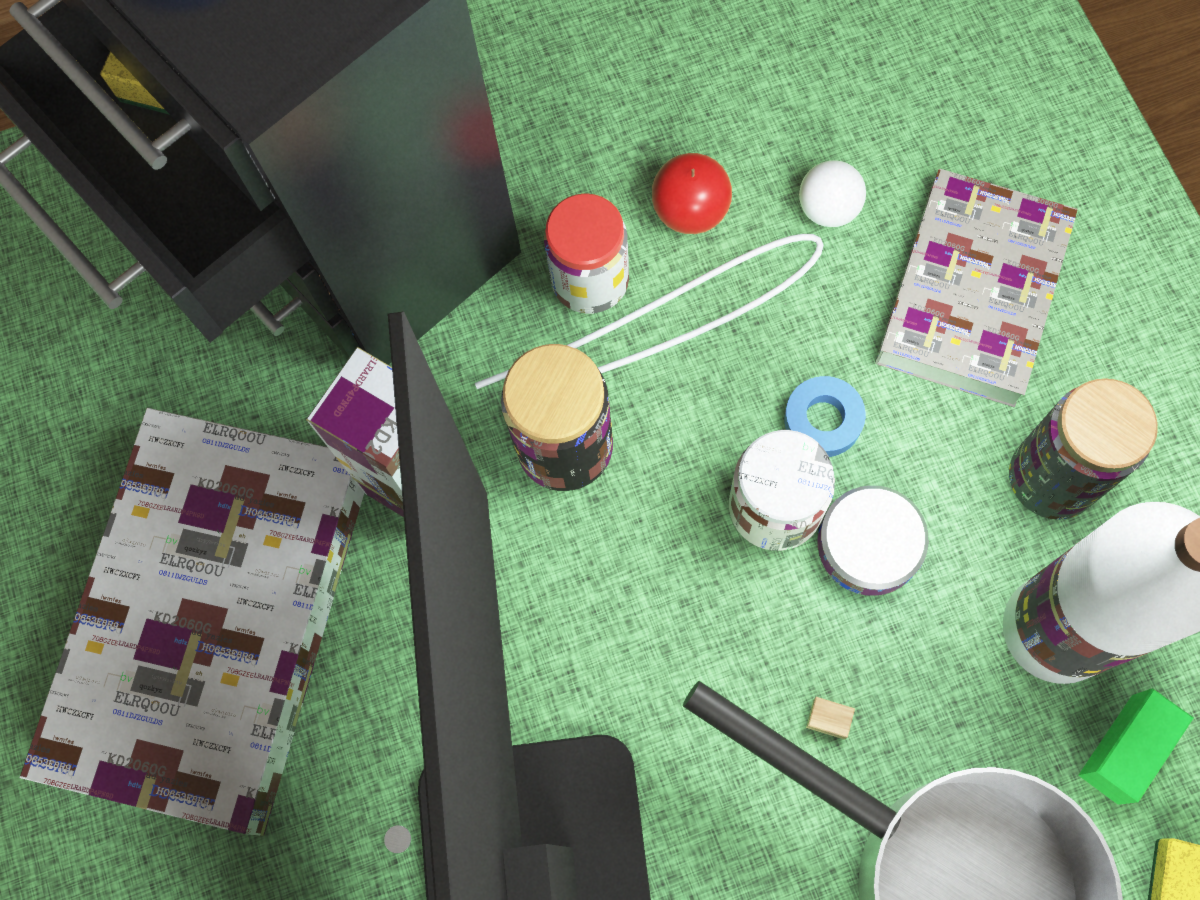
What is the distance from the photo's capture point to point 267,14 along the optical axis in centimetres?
82.2

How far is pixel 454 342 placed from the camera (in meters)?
1.18

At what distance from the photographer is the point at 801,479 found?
1029mm

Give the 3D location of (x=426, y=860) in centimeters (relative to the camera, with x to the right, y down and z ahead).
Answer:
(-13.3, 31.5, 104.4)

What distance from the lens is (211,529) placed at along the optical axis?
3.552ft

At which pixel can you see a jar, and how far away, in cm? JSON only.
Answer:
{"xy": [1083, 448], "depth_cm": 97.5}

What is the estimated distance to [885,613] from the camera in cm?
109.5

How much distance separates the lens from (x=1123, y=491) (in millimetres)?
1117

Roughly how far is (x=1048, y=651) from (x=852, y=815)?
19.3cm

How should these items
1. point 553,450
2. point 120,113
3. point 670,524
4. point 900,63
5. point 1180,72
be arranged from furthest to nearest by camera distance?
point 1180,72 > point 900,63 > point 670,524 > point 553,450 > point 120,113

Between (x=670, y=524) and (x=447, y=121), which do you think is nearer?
(x=447, y=121)

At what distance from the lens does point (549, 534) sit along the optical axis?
112.5 cm

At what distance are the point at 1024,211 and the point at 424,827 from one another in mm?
709

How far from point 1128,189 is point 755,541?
46.5 centimetres

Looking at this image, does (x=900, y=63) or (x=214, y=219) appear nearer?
(x=214, y=219)

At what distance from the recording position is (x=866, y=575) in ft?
3.51

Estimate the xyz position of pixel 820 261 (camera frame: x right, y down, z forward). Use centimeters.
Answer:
(19.2, -16.4, 118.6)

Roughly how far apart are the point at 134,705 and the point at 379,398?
32.3 centimetres
